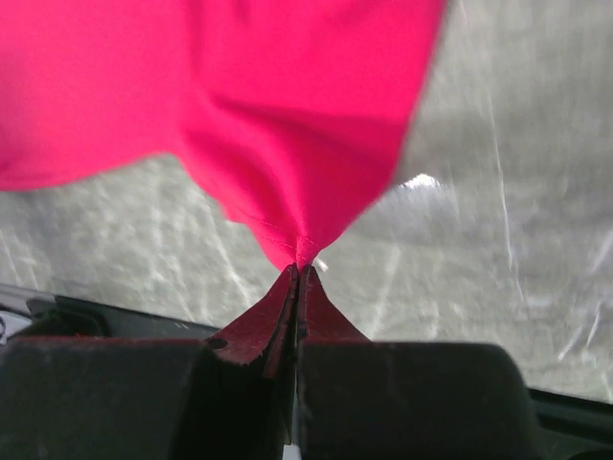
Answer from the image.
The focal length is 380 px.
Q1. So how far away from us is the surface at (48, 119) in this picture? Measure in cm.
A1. 33.0 centimetres.

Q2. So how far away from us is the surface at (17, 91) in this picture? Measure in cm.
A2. 33.7 centimetres.

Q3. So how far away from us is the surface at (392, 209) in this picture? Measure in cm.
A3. 21.4 centimetres.

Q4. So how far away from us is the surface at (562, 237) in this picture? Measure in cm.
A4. 17.6 centimetres.

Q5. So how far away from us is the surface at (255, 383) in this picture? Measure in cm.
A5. 4.7 centimetres.

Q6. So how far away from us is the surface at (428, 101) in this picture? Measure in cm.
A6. 18.1 centimetres.

